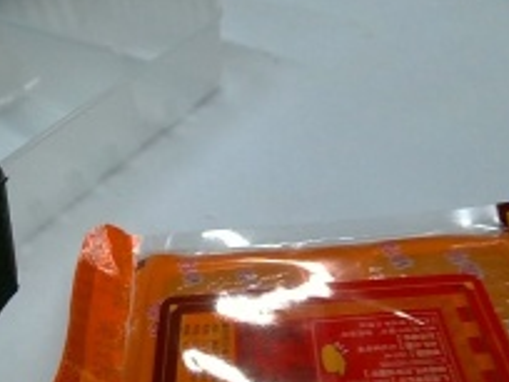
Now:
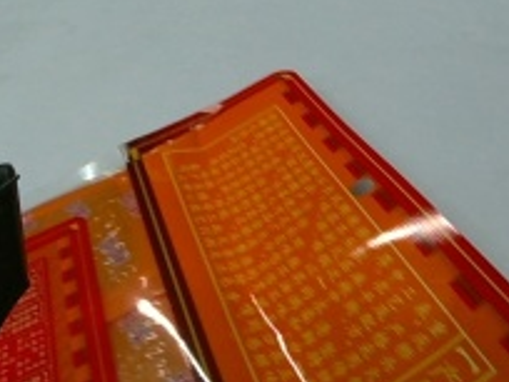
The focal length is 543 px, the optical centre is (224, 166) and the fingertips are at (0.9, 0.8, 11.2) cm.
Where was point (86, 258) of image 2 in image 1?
[496, 332]
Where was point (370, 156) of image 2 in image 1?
out of view
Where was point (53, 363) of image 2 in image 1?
out of view
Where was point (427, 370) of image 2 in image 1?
out of view
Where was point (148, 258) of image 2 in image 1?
out of view
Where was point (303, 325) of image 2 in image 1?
out of view
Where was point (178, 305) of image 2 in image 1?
out of view
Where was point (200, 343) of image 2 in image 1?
out of view
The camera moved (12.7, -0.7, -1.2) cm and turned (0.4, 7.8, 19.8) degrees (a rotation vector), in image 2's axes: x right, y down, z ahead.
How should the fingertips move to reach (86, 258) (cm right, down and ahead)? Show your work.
Match in image 1: (496, 332)
Lens distortion: small
Without the rotation = (496, 332) rotated by (-0.4, -7.8, -19.8) degrees = (448, 242)
Disparity in x = 448 − 86 = 362 px
Pixels from centre = 448 − 224 = 224 px
Depth = (focal length × move right − pixels from centre × move ahead) ÷ disparity = (543 × 12.7 − 224 × (-1.2)) ÷ 362 = (6896.1 − (-268.8)) ÷ 362 = 7164.9 ÷ 362 = 19.8 cm
Right of the camera = (x − centre x) × depth ÷ focal length = (86 − 224) × 19.8 ÷ 543 = -5.0 cm
Down from the camera = (y − centre y) × depth ÷ focal length = (258 − 166) × 19.8 ÷ 543 = 3.4 cm
Offset = (right, down, depth) − fingertips = (-5.0, 3.4, 19.8) − (0.9, 0.8, 11.2) = (-5.9, 2.6, 8.6) cm
Between the fingers? no
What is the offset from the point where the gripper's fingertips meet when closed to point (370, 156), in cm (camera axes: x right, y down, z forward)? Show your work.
Match in image 1: out of view, so can't triangulate
Depth ≈ 19.1 cm
Right of the camera = (x − centre x) × depth ÷ focal length = (370 − 224) × 19.1 ÷ 543 = 5.1 cm
Down from the camera = (y − centre y) × depth ÷ focal length = (156 − 166) × 19.1 ÷ 543 = -0.4 cm
Offset = (right, down, depth) − fingertips = (5.1, -0.4, 19.1) − (0.9, 0.8, 11.2) = (4.2, -1.2, 7.9) cm
Between the fingers? no
